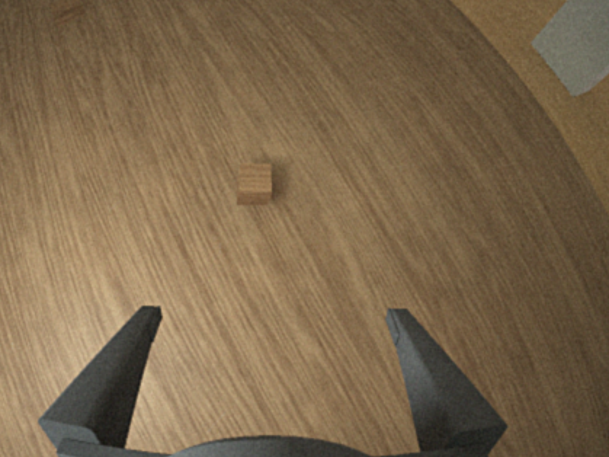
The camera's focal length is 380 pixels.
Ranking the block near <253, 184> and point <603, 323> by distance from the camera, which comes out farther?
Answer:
Point <603, 323>
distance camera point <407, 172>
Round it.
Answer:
0.47 metres
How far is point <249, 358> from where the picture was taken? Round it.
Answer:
0.34 metres
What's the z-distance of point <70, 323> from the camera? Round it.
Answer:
0.31 metres
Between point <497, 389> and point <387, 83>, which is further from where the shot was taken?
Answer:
Point <387, 83>
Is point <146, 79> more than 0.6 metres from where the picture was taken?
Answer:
No
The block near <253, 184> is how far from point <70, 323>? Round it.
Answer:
0.23 metres
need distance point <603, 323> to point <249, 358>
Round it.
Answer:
0.55 metres
